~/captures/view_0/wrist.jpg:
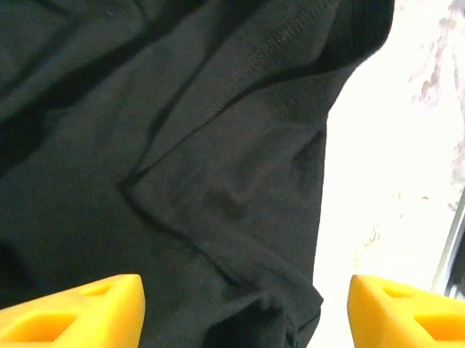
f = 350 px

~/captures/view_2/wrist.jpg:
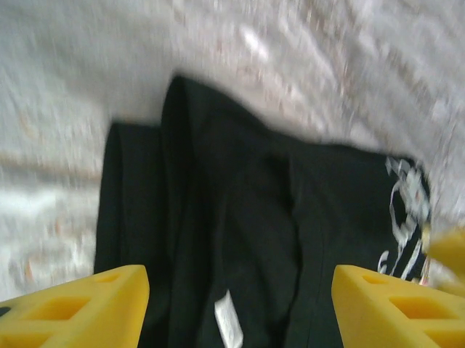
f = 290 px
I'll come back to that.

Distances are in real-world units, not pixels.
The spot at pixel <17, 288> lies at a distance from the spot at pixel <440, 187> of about 472mm.
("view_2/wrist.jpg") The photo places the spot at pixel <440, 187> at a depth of 394mm.
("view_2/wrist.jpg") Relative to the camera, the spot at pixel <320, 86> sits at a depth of 270mm.
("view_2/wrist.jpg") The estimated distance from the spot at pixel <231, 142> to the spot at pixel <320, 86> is 134mm.
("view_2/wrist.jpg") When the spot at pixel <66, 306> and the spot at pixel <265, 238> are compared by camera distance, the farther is the spot at pixel <265, 238>.
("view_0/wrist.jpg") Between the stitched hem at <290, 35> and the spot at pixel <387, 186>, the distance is 198mm.
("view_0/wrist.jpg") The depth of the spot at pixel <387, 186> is 312mm.
